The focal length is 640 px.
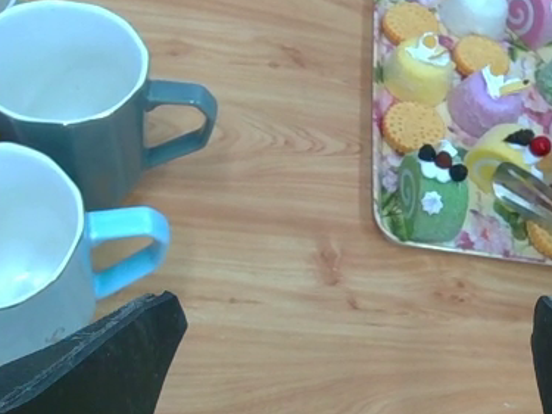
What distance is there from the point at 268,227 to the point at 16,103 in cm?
16.4

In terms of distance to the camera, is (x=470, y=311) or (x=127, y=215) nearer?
(x=127, y=215)

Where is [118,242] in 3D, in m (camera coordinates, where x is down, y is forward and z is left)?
(0.020, 0.372, 0.087)

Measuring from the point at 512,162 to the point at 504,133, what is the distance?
0.024 metres

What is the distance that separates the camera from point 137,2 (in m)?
0.516

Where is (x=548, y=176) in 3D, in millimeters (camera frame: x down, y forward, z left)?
(-21, 419, -187)

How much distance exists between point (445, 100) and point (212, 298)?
24.7 cm

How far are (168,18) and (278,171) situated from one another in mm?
160

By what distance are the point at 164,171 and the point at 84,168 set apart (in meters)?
0.093

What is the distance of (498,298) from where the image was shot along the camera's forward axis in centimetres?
42.1

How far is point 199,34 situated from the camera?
0.509 m

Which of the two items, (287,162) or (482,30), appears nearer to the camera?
(287,162)

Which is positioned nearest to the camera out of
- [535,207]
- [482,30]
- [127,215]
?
[127,215]

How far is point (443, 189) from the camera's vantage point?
0.400m

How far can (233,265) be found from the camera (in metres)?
0.410

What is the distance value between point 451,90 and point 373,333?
218 mm

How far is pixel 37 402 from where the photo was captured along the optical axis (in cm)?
9.0

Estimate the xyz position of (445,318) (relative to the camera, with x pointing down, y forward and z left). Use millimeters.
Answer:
(74, 408, -112)

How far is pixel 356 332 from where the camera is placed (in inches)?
15.58

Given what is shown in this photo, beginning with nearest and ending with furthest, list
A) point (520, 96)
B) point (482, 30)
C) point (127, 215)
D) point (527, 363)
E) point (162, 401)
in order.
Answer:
point (127, 215)
point (162, 401)
point (527, 363)
point (520, 96)
point (482, 30)

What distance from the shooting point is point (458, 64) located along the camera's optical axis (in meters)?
0.516

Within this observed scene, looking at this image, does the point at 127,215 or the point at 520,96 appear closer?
the point at 127,215

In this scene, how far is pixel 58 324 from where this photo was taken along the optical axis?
31.4 centimetres
